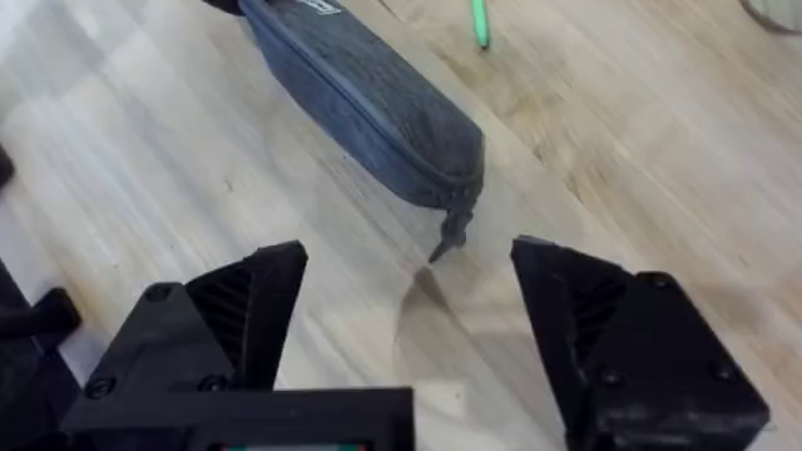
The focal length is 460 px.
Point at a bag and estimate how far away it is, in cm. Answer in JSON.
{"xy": [357, 88], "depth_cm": 29.3}
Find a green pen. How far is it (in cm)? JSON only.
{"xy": [483, 38], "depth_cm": 36.8}
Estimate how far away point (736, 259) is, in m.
0.324
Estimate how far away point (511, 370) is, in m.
0.351
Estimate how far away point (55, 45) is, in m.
0.471
